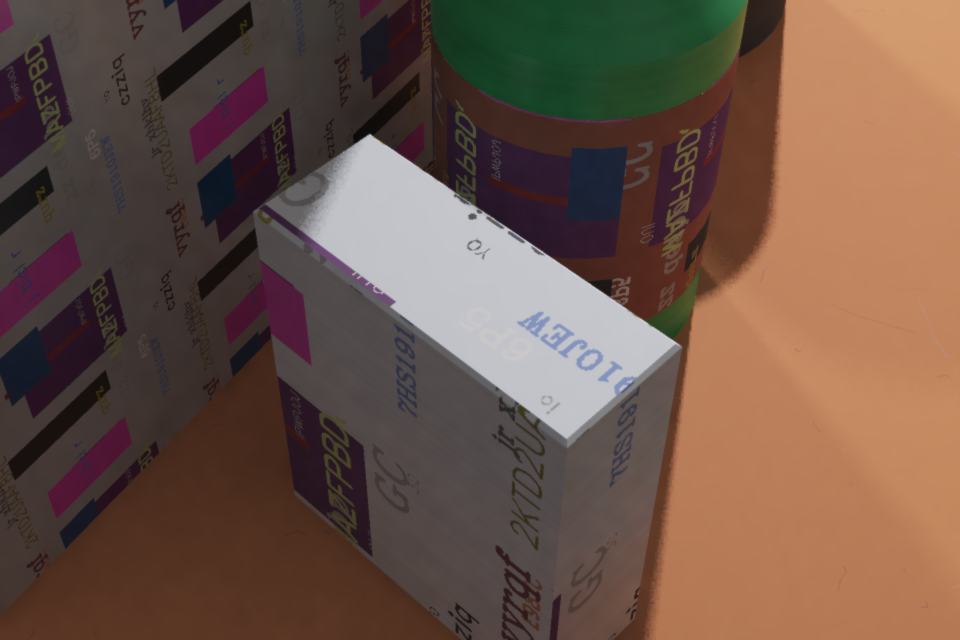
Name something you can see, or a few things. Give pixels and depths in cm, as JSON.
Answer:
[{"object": "box", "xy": [463, 402], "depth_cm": 23.2}]

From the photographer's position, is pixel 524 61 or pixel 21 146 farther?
pixel 524 61

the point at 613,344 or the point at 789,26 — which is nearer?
the point at 613,344

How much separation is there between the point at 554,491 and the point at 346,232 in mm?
56

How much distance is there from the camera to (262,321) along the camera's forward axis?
33.3 cm

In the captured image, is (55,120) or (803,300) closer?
(55,120)

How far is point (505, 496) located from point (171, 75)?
3.83 inches

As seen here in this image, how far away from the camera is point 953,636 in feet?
0.959

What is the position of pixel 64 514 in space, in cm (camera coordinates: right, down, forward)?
(-8.3, 3.9, 29.7)

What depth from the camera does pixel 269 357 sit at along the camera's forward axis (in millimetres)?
338

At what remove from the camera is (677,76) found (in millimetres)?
274

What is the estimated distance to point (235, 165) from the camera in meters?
0.296

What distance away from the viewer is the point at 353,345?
0.250 metres

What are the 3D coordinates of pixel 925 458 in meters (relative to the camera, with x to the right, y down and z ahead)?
(0.097, 0.030, 0.321)

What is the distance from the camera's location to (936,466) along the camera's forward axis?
31.9 cm

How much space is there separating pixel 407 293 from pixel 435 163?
88 millimetres

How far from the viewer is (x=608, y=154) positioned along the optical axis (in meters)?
0.284

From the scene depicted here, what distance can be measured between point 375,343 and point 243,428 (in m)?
0.091
